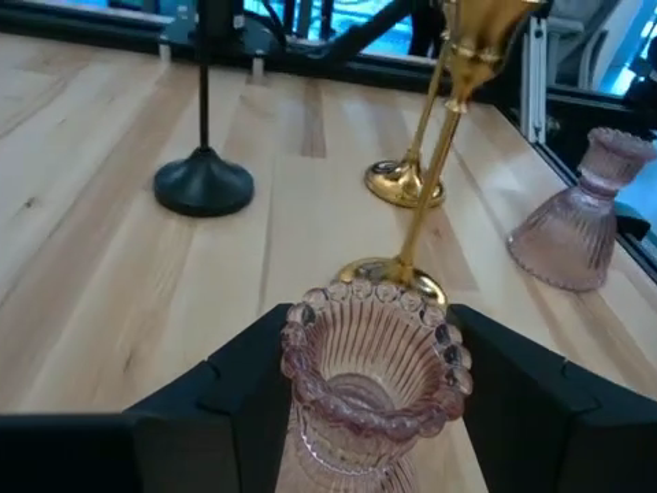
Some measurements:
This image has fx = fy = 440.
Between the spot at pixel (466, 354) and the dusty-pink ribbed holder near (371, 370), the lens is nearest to the spot at pixel (466, 354).
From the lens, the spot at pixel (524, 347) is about 3 inches away.
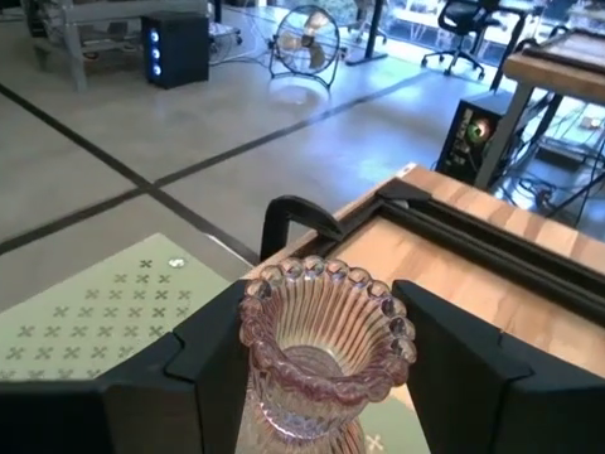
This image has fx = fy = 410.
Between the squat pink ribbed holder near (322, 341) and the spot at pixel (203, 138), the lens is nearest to the squat pink ribbed holder near (322, 341).
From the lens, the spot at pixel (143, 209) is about 80 inches away.
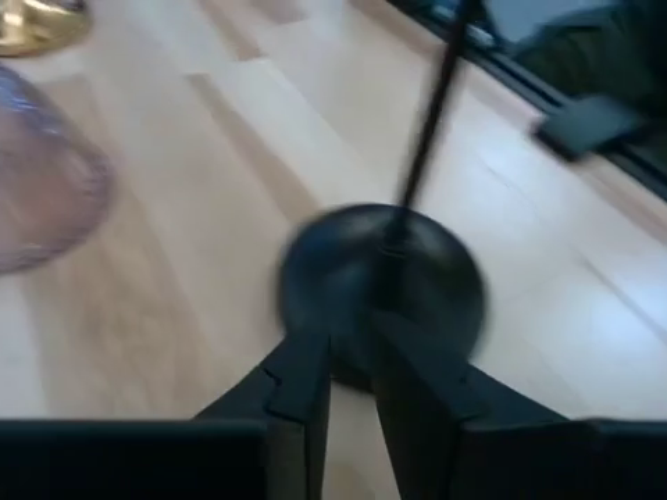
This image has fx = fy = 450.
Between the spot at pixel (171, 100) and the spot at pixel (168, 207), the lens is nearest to the spot at pixel (168, 207).
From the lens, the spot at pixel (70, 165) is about 7 inches away.
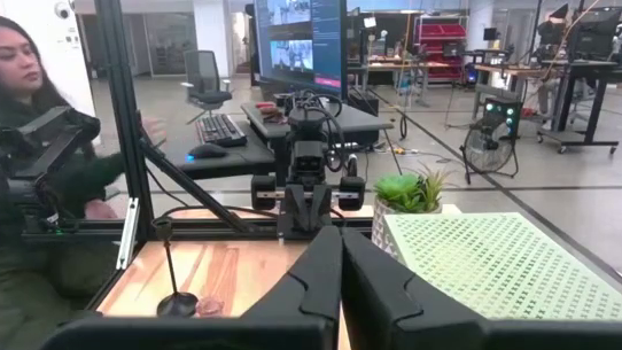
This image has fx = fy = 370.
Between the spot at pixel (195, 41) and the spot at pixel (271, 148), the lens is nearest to the spot at pixel (271, 148).
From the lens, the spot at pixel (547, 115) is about 184 inches away.
